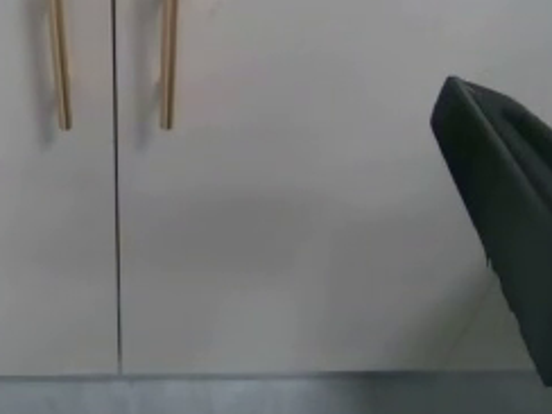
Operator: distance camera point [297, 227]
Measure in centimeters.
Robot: 74.1 cm or so.
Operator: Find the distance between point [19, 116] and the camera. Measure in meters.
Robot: Its depth is about 0.568 m.
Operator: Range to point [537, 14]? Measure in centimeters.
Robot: The camera is 58.0 cm from point [537, 14].
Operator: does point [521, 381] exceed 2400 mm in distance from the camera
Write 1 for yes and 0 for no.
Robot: 0
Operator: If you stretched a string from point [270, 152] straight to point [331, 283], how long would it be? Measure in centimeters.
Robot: That's roughly 22.8 cm.
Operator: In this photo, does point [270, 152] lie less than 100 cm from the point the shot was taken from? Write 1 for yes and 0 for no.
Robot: 1
